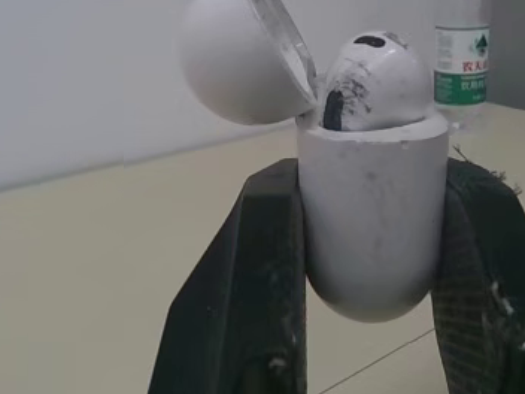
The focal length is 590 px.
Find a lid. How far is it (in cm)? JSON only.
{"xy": [245, 48], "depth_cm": 7.4}
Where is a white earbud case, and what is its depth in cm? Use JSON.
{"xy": [372, 217], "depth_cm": 7.5}
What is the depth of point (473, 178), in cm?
8.0
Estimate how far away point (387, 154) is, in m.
0.073
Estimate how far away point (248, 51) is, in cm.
7.4
